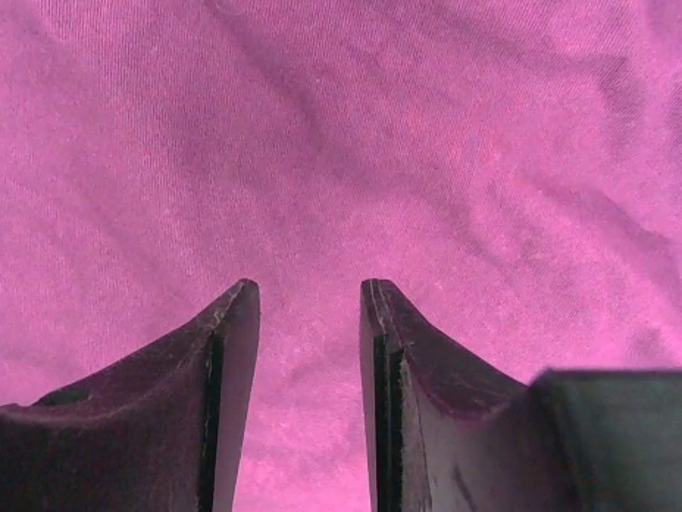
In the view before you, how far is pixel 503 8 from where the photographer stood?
13.8 centimetres

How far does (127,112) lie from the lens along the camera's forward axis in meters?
0.156

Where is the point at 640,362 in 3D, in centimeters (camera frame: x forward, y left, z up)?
(21.6, -11.1, -3.9)

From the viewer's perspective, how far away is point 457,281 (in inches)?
7.64

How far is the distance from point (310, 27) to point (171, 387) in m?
0.099

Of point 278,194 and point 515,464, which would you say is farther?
point 278,194

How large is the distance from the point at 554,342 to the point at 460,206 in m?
0.071

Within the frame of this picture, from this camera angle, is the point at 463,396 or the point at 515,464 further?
the point at 463,396

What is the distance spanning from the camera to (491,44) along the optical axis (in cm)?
14.4

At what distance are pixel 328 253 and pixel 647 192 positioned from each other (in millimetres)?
99

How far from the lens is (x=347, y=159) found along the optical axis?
0.542 feet

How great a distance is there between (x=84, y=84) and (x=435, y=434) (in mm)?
137

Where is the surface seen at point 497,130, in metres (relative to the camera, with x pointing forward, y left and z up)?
(0.159, -0.043, 0.035)

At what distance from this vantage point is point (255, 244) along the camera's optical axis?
18.5cm

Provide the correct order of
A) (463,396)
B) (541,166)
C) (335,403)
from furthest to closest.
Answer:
(335,403) > (541,166) > (463,396)

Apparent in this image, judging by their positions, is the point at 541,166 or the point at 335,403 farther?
the point at 335,403

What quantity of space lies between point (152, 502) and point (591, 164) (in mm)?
148

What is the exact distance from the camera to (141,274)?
19.3 cm

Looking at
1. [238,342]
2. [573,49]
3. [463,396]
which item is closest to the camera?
[463,396]

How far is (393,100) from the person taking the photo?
0.154 metres

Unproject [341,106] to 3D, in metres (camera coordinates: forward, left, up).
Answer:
(0.155, 0.000, 0.040)

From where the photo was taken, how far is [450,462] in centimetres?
5.5

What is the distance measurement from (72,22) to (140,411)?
4.63 inches
